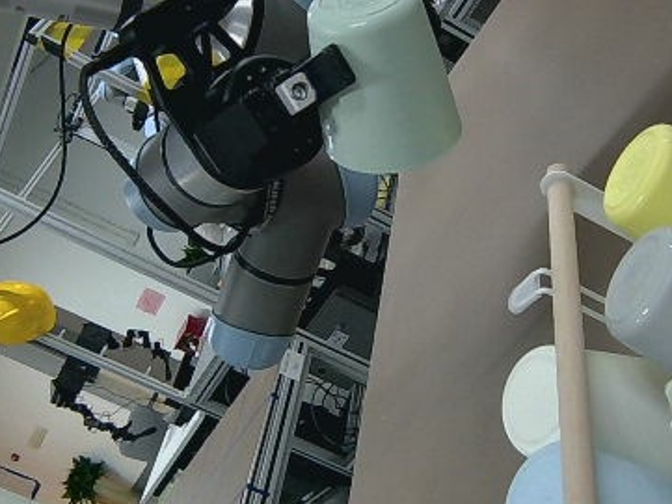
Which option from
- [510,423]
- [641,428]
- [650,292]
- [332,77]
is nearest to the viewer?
[650,292]

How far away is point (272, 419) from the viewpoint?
1846mm

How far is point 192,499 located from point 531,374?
1923mm

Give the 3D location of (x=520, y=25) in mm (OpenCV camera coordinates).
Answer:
(290, -357, 1336)

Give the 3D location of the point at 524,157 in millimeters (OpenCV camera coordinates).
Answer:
(233, -117, 1054)

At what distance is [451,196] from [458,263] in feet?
0.633

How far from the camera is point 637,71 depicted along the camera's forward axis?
0.865m

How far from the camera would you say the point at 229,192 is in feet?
2.072

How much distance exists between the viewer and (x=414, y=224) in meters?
1.370

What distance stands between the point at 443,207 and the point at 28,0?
0.643m

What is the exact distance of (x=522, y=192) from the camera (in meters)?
1.009

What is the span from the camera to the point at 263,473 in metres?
1.743

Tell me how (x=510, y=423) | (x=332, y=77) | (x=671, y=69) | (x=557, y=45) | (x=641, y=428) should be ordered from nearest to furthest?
(x=641, y=428), (x=510, y=423), (x=332, y=77), (x=671, y=69), (x=557, y=45)

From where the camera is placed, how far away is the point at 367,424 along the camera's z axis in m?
1.135

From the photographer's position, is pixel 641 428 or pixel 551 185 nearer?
pixel 641 428

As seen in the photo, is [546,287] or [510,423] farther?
[546,287]

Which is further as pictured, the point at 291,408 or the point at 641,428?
the point at 291,408

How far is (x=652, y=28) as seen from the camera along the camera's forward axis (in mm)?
878

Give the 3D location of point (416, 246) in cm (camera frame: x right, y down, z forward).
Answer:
(12.1, -0.9, 129.9)

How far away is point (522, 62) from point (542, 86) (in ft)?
0.468

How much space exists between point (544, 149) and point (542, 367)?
61.8 centimetres

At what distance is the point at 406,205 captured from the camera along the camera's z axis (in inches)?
57.77

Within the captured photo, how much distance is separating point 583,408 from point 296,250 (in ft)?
1.351
